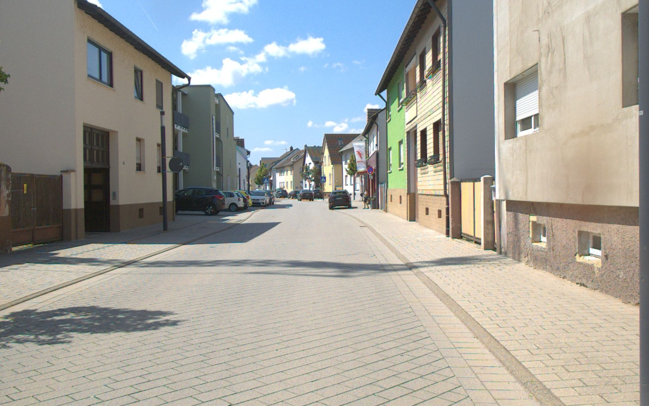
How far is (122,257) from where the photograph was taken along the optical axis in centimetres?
1444

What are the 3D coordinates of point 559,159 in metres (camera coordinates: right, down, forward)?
(3.61, -0.63, 9.37)

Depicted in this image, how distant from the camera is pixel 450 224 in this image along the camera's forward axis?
59.5 feet

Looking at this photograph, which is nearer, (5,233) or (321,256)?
(321,256)

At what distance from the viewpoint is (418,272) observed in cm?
1108

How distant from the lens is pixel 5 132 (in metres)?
19.4

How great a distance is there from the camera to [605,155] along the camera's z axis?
308 inches

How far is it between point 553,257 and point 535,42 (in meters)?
3.48

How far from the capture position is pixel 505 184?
40.3 ft

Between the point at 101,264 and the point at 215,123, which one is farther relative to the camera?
the point at 215,123

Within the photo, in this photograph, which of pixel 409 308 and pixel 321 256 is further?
pixel 321 256

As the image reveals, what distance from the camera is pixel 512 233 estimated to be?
12389 millimetres

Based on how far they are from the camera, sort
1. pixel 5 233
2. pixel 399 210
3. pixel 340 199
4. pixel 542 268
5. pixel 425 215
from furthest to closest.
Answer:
1. pixel 340 199
2. pixel 399 210
3. pixel 425 215
4. pixel 5 233
5. pixel 542 268

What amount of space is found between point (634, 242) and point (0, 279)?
1000 cm

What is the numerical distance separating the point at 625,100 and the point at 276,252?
910cm

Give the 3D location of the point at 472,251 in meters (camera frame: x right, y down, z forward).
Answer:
(3.38, 1.05, 13.88)

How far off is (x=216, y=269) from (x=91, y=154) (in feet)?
39.0

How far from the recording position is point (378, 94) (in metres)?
37.1

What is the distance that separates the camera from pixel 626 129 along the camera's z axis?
7.28 meters

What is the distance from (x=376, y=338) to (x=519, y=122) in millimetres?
7195

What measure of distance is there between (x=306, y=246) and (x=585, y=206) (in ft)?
28.0

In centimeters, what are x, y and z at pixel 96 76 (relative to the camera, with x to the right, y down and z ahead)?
(-827, -436, 2208)

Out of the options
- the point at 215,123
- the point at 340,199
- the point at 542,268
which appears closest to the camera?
the point at 542,268
